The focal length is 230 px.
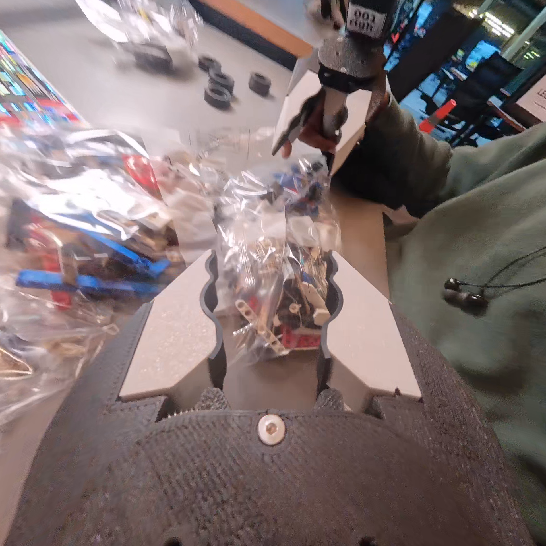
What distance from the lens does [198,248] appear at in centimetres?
19.5

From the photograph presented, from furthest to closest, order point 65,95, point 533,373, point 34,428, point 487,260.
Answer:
point 65,95 > point 487,260 > point 533,373 > point 34,428

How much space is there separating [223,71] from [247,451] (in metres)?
0.607

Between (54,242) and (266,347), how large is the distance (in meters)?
0.153

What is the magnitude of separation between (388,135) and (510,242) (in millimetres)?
220

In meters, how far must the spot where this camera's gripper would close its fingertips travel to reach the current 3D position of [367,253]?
0.200

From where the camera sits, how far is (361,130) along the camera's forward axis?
0.812 feet

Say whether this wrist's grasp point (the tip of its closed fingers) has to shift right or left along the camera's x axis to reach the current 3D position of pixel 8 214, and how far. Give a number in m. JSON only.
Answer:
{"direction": "left", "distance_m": 0.169}

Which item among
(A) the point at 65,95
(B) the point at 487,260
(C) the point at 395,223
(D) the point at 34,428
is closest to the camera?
(D) the point at 34,428

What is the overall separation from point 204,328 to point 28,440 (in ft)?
0.426

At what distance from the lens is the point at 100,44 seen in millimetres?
351

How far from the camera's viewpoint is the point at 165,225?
181 mm

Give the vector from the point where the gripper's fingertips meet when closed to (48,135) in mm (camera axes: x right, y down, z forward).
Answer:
(-180, -95, 31)

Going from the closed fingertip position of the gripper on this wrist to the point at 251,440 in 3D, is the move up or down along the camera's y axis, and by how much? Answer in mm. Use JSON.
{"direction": "down", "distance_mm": 50}

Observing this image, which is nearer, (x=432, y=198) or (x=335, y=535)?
(x=335, y=535)

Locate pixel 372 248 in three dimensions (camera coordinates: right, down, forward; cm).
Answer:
(13.7, -3.3, 31.6)

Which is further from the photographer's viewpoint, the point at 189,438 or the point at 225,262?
the point at 225,262

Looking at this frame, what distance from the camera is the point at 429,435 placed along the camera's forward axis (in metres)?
0.053

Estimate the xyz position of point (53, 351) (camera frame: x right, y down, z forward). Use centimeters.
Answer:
(-13.5, 4.8, 14.1)

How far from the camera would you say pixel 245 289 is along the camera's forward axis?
0.174 meters

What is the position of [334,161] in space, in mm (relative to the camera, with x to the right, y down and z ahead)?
(66, -119, 245)

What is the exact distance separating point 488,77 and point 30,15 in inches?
145.74

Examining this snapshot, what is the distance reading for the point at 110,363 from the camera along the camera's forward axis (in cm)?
6.8

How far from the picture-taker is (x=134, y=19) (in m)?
0.353

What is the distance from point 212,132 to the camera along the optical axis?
329 millimetres

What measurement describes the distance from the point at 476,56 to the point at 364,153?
6.225 m
